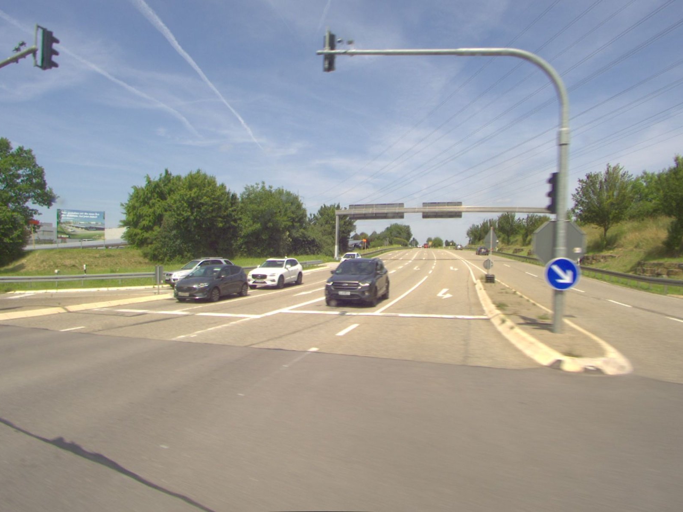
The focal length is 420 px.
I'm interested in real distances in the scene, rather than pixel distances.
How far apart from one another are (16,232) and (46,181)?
13880 mm

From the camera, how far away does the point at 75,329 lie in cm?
963

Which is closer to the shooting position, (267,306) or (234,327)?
(234,327)

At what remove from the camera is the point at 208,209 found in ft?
132

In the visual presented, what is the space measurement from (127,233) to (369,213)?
98.1 feet

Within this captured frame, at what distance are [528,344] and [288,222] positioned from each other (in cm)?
4544

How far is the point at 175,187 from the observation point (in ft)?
139

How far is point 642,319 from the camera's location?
12.4m

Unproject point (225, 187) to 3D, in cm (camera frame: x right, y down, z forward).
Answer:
(-1366, -768, 4851)

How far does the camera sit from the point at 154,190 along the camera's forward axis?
135 ft

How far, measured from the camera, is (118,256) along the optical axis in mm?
36463

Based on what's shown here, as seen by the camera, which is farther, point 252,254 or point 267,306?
point 252,254

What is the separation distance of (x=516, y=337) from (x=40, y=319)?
40.1 ft

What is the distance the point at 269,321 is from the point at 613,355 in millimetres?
7718

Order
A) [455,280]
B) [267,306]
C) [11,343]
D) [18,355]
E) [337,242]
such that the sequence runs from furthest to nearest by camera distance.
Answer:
[337,242] > [455,280] > [267,306] > [11,343] > [18,355]

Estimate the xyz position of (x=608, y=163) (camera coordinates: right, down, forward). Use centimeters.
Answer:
(2491, -830, 4092)

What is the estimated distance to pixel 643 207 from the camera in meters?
43.8

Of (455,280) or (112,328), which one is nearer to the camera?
(112,328)

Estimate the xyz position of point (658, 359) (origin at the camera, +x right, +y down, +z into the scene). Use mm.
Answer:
(5159, 1635, 7119)

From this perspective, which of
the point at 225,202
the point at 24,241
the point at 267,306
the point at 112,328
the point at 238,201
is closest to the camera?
the point at 112,328

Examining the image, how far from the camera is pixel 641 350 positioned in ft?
25.7

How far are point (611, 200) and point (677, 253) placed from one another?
11.1 meters

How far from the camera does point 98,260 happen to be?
113 ft
